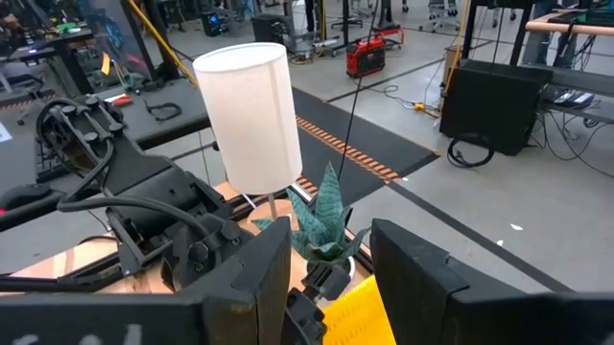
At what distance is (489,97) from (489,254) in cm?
112.6

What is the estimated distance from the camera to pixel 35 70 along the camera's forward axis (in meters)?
3.466

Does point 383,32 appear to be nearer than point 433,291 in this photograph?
No

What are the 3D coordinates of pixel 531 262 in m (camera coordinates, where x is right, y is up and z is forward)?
(1.118, -0.427, 1.518)

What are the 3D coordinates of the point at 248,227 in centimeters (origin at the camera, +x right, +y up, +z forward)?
(-13.1, -12.4, 73.9)

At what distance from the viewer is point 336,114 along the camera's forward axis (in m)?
3.056

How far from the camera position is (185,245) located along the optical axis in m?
0.211

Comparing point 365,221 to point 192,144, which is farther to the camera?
point 192,144

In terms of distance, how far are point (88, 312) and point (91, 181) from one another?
0.965 ft

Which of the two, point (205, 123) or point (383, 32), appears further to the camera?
point (383, 32)

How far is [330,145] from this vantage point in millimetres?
2589

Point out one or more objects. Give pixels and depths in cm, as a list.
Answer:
- small green plant (326, 222): 53.1 cm
- white cylinder (248, 117): 51.3 cm
- yellow basket (360, 311): 37.7 cm

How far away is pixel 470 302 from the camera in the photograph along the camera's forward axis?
0.180 ft

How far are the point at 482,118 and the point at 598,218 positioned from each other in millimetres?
902

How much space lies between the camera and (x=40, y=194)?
861 mm

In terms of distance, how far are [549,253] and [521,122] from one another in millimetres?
924

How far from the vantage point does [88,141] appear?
314 mm

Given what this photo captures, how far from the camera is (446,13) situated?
4.888 metres
